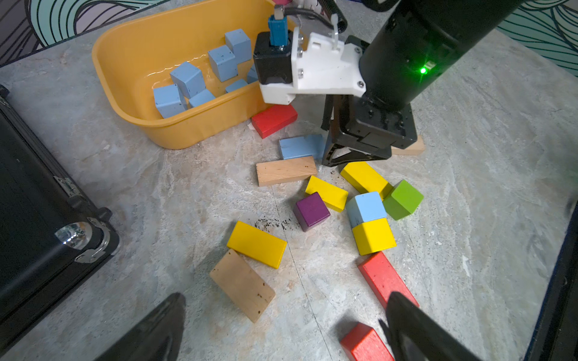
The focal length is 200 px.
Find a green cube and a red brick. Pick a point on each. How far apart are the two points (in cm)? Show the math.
Green cube: pixel (402, 202), depth ≈ 23.4 cm
Red brick: pixel (382, 277), depth ≈ 21.5 cm
Difference across the image ≈ 8.0 cm
Depth difference = 23.4 − 21.5 = 1.9 cm
Distance = √(difference across the image² + depth difference²) = √(8.0² + 1.9²) = 8.2 cm
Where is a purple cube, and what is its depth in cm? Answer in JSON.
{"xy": [312, 212], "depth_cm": 22.1}
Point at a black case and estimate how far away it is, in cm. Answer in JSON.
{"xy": [57, 231], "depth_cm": 16.1}
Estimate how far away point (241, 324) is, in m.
0.203
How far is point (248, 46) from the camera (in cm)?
32.0
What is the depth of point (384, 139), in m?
0.172
